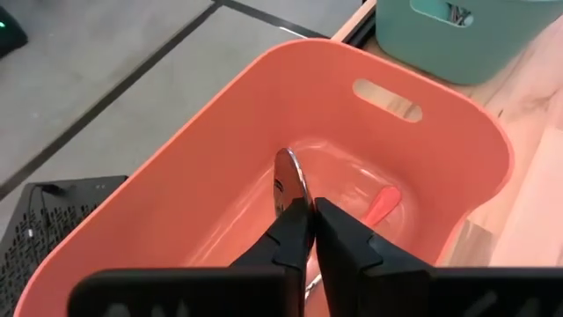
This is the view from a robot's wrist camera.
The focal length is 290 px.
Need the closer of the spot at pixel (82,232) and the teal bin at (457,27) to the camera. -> Closer: the spot at pixel (82,232)
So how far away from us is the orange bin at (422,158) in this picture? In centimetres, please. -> About 24 centimetres.
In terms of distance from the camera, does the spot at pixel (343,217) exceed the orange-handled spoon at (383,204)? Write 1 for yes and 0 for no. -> 0
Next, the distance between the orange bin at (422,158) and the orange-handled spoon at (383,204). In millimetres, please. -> approx 60 millimetres
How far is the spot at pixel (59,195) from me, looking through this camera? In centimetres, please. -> Around 62 centimetres.
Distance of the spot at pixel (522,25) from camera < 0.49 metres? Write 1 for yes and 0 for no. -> 1
